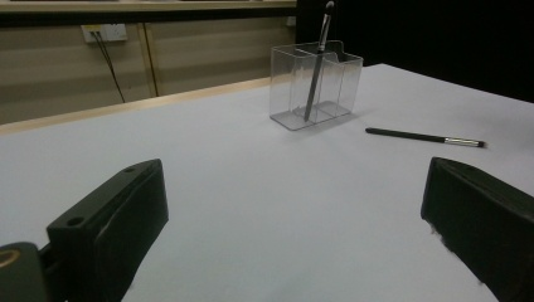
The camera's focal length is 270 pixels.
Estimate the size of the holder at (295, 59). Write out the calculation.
Physical size ~ 12.9 cm
Edges: (271, 85), (357, 85)
Size in pixels = 357 - 271 = 86 px
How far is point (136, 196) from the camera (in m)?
0.075
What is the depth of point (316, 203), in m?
0.255
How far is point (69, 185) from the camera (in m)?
0.264
